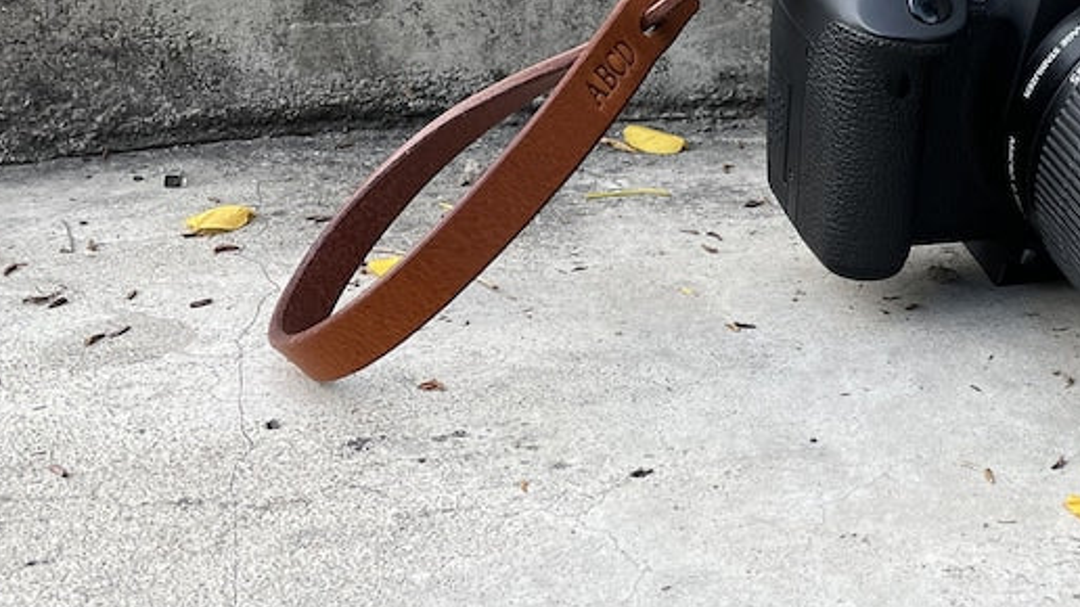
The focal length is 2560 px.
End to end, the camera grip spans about 0.06 metres.
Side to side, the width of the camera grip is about 0.04 metres.
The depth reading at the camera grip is 0.61 metres.
